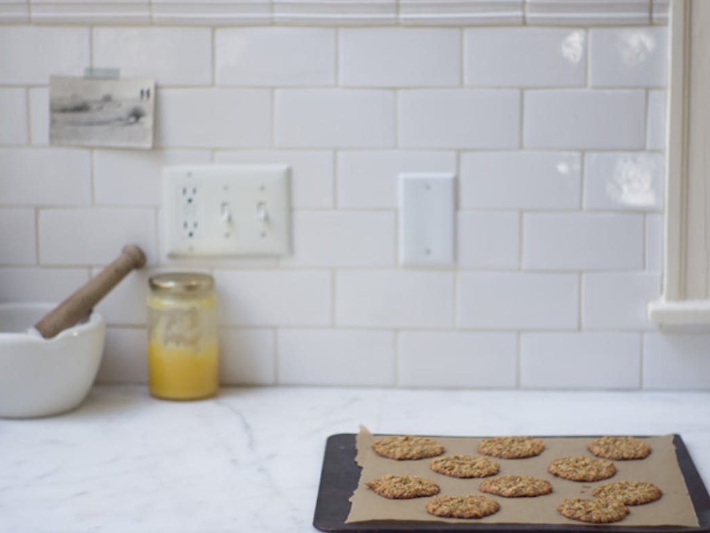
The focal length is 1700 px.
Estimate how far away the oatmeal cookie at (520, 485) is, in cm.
181.0
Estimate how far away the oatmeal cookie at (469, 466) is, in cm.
186.2
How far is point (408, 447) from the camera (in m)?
1.918
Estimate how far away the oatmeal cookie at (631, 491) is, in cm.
180.1
